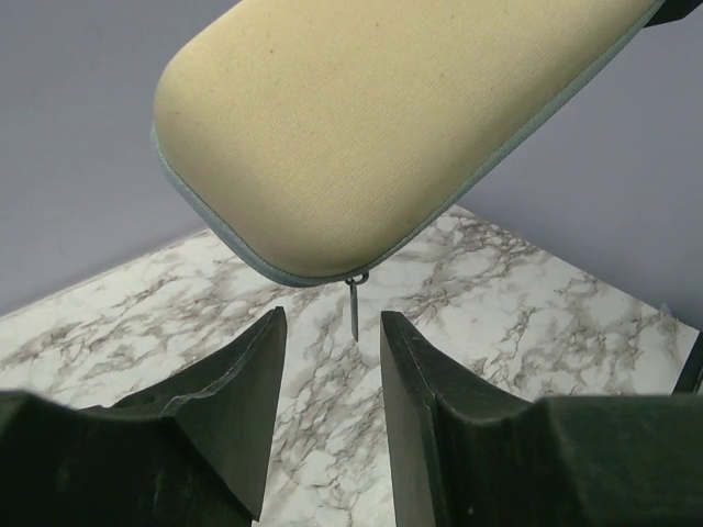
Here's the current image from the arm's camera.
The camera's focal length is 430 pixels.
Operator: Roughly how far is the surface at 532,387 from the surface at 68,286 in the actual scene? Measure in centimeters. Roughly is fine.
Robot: ~68 cm
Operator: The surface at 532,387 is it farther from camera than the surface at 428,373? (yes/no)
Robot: yes
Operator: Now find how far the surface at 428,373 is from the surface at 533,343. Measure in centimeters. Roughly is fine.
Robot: Just about 59 cm.
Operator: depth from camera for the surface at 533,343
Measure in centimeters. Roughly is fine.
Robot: Depth: 62 cm.
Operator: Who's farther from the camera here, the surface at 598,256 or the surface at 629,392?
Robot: The surface at 598,256 is the more distant one.
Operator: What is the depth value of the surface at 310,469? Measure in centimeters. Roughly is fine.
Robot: Close to 46 cm.
